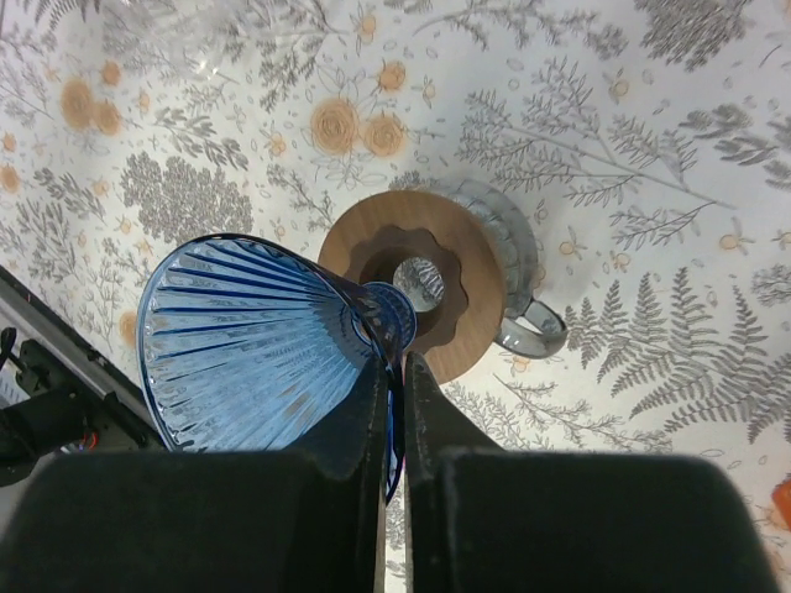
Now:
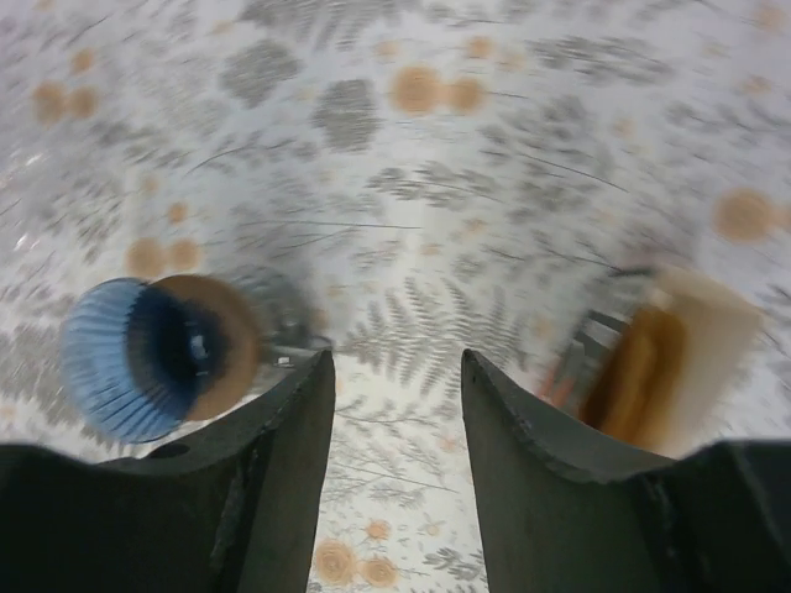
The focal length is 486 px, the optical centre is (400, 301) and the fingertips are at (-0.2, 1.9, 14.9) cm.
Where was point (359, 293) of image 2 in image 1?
[604, 264]
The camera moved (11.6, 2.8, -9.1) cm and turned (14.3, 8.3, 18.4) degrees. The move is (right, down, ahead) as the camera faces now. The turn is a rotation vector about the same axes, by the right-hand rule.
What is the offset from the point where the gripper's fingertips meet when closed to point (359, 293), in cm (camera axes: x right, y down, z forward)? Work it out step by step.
Match in image 1: (604, 264)
Lens distortion: small
With the camera's turn undone = (604, 264) rotated by (-14.3, -8.3, -18.4) degrees = (524, 334)
Parallax in x = 524 - 359 = 165 px
Pixels from centre = 524 - 400 = 124 px
Depth = (focal length × move right - pixels from centre × move ahead) / parallax = (486 × 11.6 - 124 × (-9.1)) / 165 = (5637.6 - (-1128.4)) / 165 = 6766 / 165 = 41.0 cm
Right of the camera = (x - centre x) × depth / focal length = (359 - 400) × 41.0 / 486 = -3.5 cm
Down from the camera = (y - centre y) × depth / focal length = (293 - 301) × 41.0 / 486 = -0.7 cm
From the fingertips = (right, down, depth) - fingertips = (-3.5, -0.7, 41.0) - (-0.2, 1.9, 14.9) = (-3.3, -2.6, 26.1) cm
Between the fingers? no
